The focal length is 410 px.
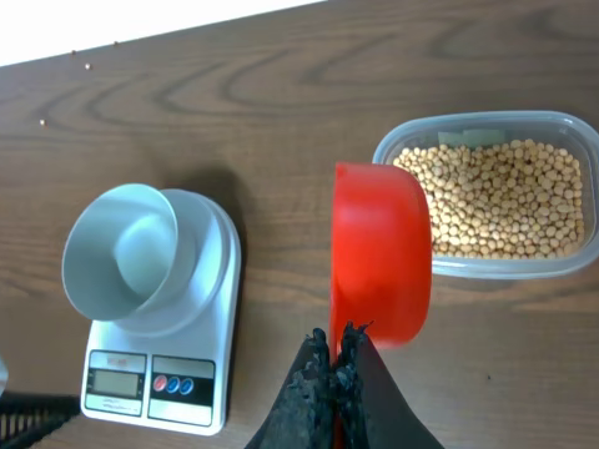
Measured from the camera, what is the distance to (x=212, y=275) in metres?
0.37

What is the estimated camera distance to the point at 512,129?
289mm

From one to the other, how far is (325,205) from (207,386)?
19.4 cm

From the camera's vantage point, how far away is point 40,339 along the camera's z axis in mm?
462

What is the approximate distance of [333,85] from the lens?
431 mm

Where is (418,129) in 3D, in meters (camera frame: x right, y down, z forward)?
(0.092, -0.073, 0.305)

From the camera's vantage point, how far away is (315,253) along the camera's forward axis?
0.38 metres

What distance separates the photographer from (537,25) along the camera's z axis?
37.4cm

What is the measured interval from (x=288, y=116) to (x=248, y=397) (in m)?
0.28

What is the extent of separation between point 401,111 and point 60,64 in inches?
19.92

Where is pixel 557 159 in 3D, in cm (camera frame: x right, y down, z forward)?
(18.9, -4.8, 28.4)

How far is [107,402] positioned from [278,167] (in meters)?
0.28

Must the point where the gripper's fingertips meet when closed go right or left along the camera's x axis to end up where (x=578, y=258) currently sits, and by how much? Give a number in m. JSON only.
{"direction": "right", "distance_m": 0.172}

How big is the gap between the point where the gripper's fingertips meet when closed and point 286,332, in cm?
28.1

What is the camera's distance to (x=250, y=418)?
14.04 inches

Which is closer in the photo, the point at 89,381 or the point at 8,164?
the point at 89,381

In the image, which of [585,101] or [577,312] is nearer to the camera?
[577,312]

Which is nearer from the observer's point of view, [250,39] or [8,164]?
[250,39]

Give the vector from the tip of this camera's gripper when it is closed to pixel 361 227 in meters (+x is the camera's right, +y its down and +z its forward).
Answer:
(0.011, -0.033, 0.011)

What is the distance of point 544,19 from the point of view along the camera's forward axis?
1.224ft

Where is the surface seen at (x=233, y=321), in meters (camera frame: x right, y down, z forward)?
(-0.059, 0.089, 0.377)

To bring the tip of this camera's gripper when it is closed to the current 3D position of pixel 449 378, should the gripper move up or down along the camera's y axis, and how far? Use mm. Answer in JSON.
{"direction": "down", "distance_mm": 87}

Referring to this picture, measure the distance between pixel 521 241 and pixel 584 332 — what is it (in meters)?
0.09

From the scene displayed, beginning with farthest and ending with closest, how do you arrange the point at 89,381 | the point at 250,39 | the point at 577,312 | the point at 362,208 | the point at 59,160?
the point at 59,160 > the point at 250,39 > the point at 89,381 > the point at 577,312 > the point at 362,208

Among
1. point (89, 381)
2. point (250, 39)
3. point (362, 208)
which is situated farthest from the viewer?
point (250, 39)

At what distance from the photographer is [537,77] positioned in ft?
1.18

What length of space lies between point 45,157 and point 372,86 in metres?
0.44
